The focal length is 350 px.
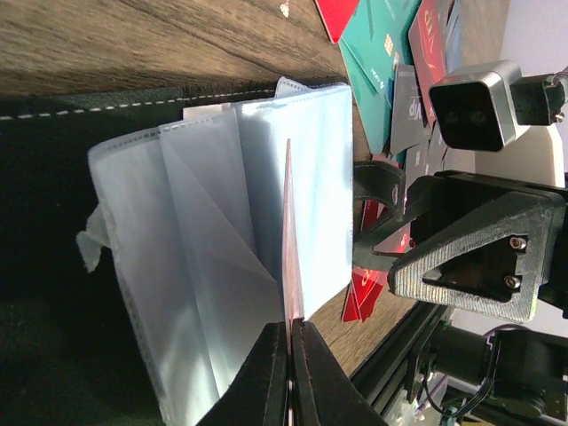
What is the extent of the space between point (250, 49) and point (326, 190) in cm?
5.8

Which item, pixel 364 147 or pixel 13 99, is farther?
pixel 364 147

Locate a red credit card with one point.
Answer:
(288, 248)

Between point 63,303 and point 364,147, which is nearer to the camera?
point 63,303

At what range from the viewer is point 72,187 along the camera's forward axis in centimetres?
7.4

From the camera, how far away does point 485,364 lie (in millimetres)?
407

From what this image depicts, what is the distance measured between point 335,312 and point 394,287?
0.157 ft

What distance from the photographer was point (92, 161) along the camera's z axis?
7.2cm

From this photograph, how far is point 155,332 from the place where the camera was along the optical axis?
0.097 metres

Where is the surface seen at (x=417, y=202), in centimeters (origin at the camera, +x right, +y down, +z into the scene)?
(7.8, -0.8, 20.8)

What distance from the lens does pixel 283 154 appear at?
0.366ft

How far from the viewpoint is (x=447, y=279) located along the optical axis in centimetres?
21.7

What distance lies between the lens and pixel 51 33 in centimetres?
6.7

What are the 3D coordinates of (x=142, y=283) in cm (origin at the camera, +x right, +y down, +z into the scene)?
(-3.8, 1.8, 9.0)

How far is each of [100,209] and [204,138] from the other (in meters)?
0.032

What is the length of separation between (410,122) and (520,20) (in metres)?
0.588

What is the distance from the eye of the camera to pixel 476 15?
38.6 centimetres

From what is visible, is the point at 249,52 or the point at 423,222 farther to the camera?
the point at 423,222
